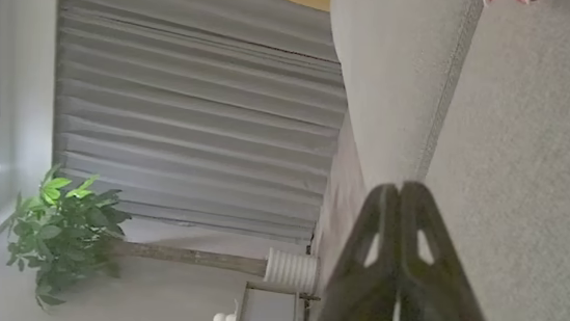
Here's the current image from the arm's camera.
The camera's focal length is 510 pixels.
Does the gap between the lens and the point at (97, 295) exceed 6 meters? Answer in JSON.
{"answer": false}

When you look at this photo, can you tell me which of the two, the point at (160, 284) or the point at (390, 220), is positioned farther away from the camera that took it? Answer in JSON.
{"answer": "point at (160, 284)"}

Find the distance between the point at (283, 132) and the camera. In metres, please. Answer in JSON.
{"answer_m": 3.99}

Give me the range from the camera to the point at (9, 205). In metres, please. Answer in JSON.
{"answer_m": 4.31}

